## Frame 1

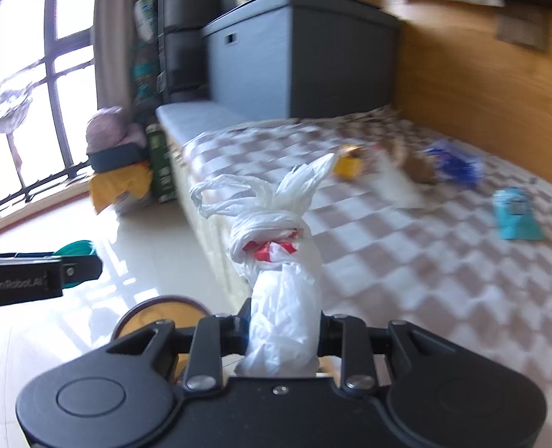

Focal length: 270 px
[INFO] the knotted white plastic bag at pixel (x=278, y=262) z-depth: 128 mm.
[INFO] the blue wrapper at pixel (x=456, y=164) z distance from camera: 404 mm.
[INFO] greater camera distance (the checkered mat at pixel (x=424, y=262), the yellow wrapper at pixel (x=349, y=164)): The yellow wrapper.
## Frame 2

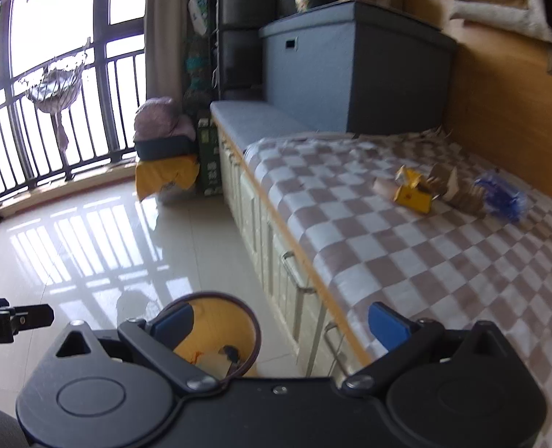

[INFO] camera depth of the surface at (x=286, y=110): 921 mm.
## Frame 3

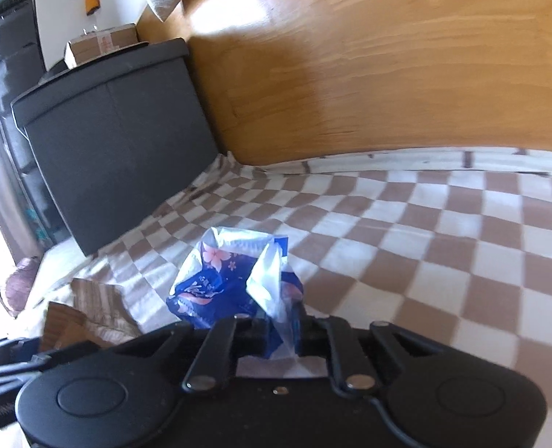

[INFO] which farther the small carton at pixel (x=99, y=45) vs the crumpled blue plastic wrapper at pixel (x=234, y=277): The small carton.
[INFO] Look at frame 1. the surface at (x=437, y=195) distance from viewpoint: 361 mm.
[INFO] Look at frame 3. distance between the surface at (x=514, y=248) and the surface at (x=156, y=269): 379 mm.
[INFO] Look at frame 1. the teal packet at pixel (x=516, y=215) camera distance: 269 mm.
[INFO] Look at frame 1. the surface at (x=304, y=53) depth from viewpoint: 520 mm.
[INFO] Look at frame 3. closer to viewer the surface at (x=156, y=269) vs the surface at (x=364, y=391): The surface at (x=364, y=391).
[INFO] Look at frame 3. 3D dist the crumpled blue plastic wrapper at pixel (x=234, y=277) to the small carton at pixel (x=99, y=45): 786 mm.
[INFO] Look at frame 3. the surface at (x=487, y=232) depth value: 170 mm.
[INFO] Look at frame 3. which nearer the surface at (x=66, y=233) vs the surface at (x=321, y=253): The surface at (x=321, y=253).
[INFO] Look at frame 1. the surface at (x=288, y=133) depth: 539 mm.
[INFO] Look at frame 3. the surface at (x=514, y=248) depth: 143 mm.
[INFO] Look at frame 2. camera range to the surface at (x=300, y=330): 549 mm.
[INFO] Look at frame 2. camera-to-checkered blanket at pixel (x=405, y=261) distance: 281 mm.
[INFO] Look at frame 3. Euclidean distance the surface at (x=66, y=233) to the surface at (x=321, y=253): 1176 mm.
